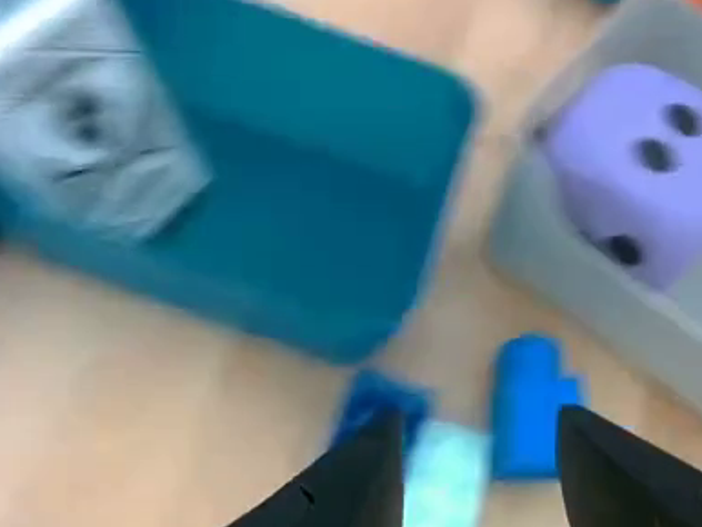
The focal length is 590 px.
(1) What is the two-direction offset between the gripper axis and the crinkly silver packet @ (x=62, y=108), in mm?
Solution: left by 136 millimeters, up by 56 millimeters
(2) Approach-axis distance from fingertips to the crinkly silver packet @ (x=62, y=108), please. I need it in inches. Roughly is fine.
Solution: 5 inches
